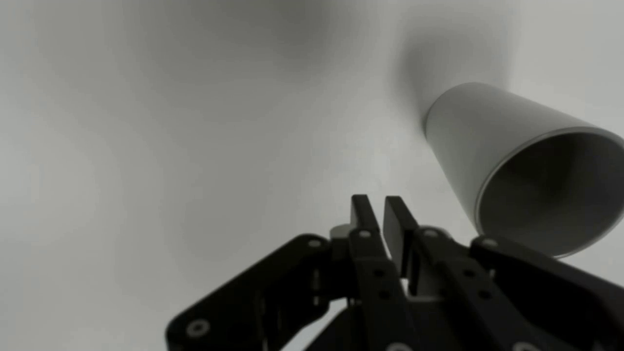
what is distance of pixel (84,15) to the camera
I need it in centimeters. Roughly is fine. The range from the camera to pixel (84,15) is 27 cm.
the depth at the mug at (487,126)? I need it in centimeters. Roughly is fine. The camera is separated from the mug at (487,126) by 22 cm.
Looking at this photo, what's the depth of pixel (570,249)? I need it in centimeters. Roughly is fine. The distance from the camera to pixel (570,249) is 22 cm.
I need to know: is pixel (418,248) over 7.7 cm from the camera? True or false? true
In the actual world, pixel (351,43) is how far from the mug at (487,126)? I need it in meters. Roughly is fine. The real-world distance between pixel (351,43) and the mug at (487,126) is approximately 0.12 m.
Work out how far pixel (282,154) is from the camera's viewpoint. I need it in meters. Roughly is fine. From the viewpoint of this photo, pixel (282,154) is 0.33 m away.
